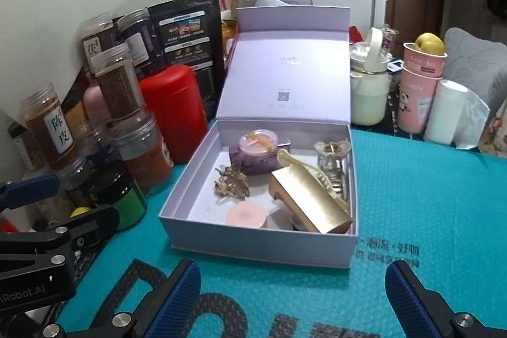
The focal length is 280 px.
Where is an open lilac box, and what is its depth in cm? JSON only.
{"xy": [255, 243], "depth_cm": 29.0}
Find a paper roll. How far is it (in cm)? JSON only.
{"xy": [447, 111], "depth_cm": 44.6}
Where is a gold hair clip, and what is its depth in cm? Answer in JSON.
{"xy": [232, 185], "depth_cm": 38.8}
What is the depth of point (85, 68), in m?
0.364
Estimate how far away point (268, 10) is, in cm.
45.8
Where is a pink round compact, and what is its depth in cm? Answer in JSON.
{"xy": [245, 216], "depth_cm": 33.0}
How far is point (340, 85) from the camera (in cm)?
44.3
